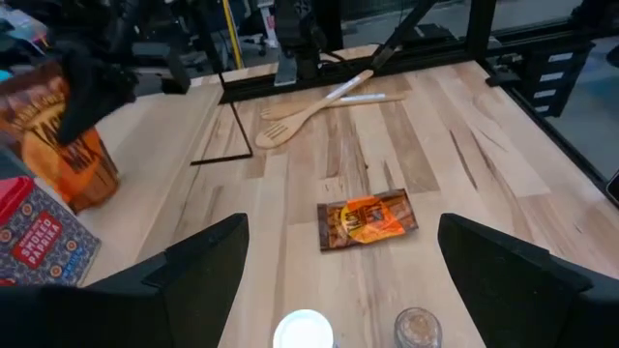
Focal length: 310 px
- Does the camera see the point at [381, 302] at a greater distance than the point at [166, 237]? Reply YES or NO.
- NO
- Which of the two, the point at [65, 164] or the point at [289, 288], is further from the camera?
- The point at [289, 288]
- Say whether the point at [516, 141] sits closer to the lens than the point at [339, 62] does. Reply YES or NO.
- YES
